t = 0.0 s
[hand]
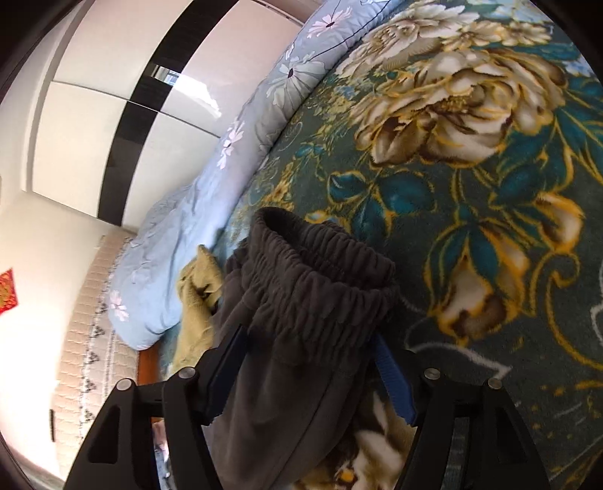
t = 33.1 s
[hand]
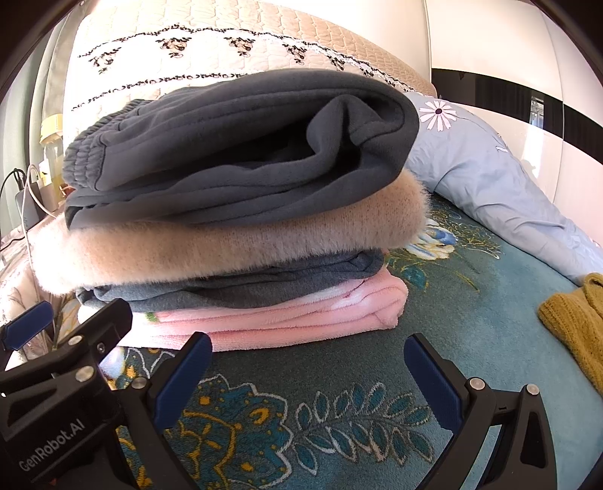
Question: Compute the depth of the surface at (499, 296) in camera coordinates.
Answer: roughly 0.215 metres

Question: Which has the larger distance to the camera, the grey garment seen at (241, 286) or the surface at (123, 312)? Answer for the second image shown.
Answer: the grey garment seen at (241, 286)

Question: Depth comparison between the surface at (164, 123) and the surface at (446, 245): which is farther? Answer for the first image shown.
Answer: the surface at (164, 123)

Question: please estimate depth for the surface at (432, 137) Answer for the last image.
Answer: roughly 0.534 metres

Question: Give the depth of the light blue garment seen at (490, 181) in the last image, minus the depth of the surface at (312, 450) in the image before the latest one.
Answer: 0.327 metres

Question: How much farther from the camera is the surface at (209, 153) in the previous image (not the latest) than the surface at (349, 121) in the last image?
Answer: 1.373 metres

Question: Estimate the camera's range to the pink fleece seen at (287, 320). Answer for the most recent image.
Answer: roughly 0.161 metres

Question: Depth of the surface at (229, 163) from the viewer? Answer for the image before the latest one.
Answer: roughly 0.481 metres

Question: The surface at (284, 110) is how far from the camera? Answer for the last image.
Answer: roughly 0.077 metres

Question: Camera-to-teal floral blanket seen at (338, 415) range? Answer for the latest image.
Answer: roughly 0.114 metres

